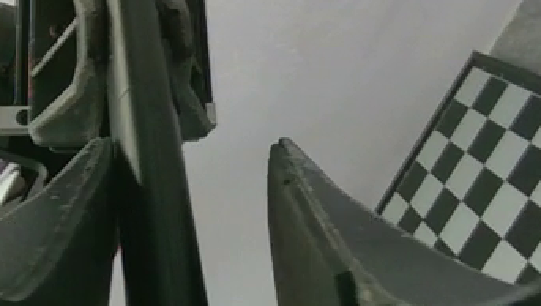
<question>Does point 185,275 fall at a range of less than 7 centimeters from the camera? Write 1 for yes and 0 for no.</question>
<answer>0</answer>
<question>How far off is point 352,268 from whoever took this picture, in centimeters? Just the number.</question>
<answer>8.5</answer>
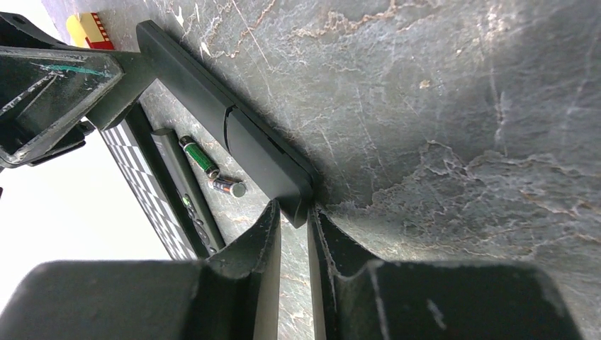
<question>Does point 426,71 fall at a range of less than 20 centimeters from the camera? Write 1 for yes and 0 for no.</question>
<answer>1</answer>
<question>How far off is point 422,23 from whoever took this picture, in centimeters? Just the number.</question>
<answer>7.5</answer>
